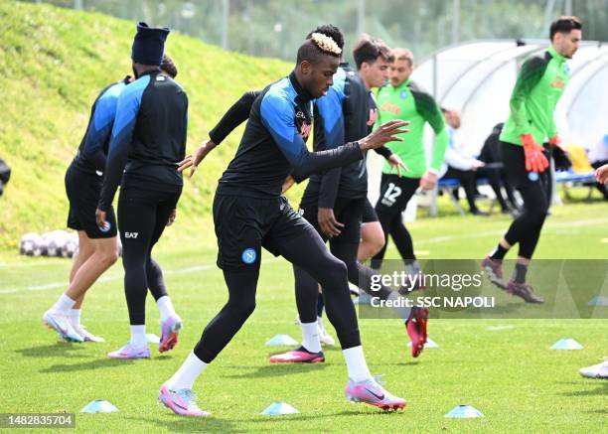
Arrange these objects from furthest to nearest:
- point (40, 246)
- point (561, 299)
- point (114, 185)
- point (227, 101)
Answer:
point (227, 101) → point (40, 246) → point (561, 299) → point (114, 185)

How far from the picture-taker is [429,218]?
4719 cm

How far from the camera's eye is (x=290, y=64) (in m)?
60.7

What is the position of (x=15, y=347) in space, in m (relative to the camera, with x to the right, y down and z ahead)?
(-2.12, 0.95, 19.50)

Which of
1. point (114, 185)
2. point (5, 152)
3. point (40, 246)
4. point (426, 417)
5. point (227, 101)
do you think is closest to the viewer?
point (426, 417)

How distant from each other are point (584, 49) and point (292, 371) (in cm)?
4106

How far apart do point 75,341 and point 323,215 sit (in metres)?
3.26

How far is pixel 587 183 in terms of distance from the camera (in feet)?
178

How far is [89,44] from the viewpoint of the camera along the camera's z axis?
4884 cm

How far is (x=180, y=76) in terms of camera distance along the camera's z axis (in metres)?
51.2

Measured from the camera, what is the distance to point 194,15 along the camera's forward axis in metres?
56.1

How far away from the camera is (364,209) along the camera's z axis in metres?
20.3

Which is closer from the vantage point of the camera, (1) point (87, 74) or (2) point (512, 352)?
(2) point (512, 352)

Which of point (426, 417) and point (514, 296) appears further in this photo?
point (514, 296)

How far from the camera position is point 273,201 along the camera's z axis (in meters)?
14.5

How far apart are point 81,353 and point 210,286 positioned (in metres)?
8.65

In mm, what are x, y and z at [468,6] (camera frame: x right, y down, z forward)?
(3980, -5099, 64375)

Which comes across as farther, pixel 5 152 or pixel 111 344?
pixel 5 152

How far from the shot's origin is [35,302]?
25000mm

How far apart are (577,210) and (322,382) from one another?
33959mm

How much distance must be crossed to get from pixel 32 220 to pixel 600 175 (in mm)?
21453

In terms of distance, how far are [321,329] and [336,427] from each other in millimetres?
6473

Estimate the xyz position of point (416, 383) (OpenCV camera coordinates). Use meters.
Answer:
(0.70, 1.03, 16.41)
